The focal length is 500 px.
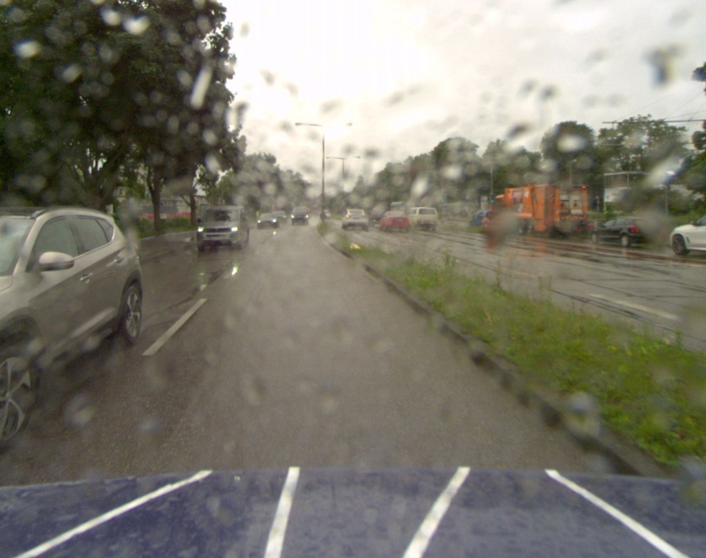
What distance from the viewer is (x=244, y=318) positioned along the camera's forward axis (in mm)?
7706

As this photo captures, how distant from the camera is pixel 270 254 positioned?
1839cm

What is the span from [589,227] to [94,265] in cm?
3039

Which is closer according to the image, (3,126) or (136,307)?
(136,307)

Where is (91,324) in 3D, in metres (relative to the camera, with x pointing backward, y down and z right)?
(-4.63, 0.43, -2.53)

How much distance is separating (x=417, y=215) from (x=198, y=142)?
20.0 meters

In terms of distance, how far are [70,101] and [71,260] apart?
1716 centimetres

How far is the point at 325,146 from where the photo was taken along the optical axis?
48287mm

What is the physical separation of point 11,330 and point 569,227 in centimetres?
3099

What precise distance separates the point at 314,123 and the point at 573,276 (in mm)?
39050

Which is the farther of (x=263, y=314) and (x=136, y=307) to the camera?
(x=263, y=314)

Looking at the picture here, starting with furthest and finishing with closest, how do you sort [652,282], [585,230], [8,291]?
1. [585,230]
2. [652,282]
3. [8,291]

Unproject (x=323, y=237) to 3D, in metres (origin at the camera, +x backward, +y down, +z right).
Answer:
(-26.64, -2.25, -1.76)

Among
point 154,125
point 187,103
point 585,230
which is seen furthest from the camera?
point 585,230

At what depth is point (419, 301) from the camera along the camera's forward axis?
319 inches

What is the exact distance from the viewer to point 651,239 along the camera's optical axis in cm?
2407

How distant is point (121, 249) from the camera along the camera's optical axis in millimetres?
5997

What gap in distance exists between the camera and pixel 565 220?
99.2 feet

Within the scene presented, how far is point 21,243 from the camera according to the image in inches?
155

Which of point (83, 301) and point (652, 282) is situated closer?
point (83, 301)

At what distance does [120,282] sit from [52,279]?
67.4 inches

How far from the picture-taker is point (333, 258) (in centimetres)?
1634

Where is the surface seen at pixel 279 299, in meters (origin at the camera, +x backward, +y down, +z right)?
(-9.20, 0.36, -1.42)
